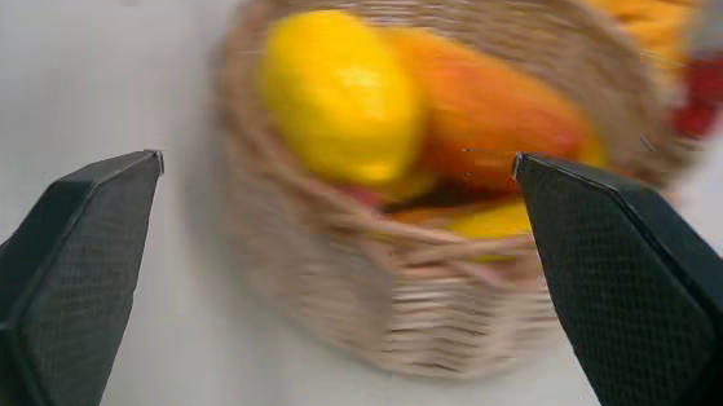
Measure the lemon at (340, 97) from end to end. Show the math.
Real span: about 7.7 cm
Opposite edges: (287, 18), (394, 179)
Span in the image = sqrt((394 - 287)^2 + (179 - 18)^2) = 193 px
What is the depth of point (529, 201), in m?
0.098
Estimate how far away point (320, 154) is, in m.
0.184
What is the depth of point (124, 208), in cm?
8.1
